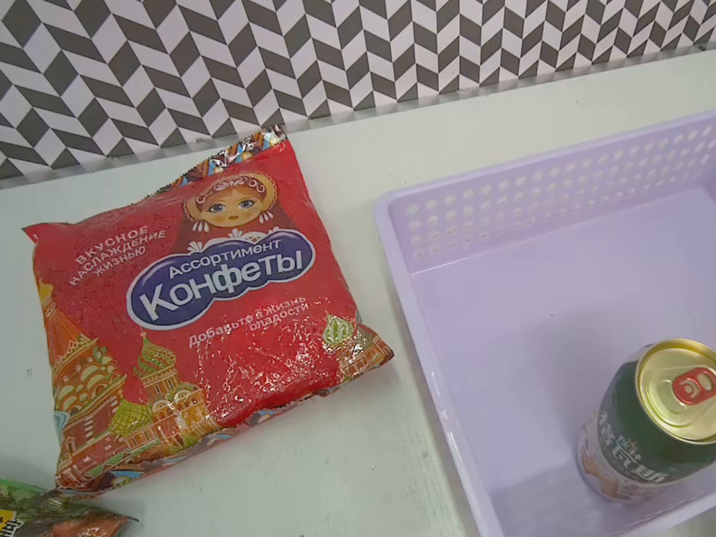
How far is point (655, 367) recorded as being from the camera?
21.0cm

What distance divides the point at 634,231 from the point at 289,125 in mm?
376

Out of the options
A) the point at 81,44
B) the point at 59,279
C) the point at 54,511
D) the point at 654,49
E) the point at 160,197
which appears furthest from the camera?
the point at 654,49

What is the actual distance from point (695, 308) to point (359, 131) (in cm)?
36.1

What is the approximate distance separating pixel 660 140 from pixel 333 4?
317mm

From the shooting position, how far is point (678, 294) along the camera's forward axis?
1.128 feet

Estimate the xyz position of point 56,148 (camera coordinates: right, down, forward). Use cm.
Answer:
(-27.4, -10.1, 52.5)

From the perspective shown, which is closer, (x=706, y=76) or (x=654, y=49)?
(x=706, y=76)

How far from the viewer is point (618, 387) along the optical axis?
22.3 cm

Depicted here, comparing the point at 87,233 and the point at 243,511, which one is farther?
the point at 87,233

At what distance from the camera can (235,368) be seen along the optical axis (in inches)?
12.55

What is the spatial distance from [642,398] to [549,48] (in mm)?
447

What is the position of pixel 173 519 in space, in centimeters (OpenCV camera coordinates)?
(-11.7, 15.6, 31.6)

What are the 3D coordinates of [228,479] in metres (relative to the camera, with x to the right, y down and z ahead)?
(-0.085, 0.137, 0.323)

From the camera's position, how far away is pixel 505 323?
1.164 ft

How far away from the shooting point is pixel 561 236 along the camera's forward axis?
0.397m

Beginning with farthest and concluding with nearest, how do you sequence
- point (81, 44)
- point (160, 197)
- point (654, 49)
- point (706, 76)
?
point (654, 49)
point (706, 76)
point (81, 44)
point (160, 197)

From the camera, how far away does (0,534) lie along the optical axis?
292 millimetres

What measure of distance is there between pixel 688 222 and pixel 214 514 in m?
0.460

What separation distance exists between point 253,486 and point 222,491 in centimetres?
2.0

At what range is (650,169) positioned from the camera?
37.4 cm

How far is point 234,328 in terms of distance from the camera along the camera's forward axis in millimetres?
330

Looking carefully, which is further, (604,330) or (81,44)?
(81,44)
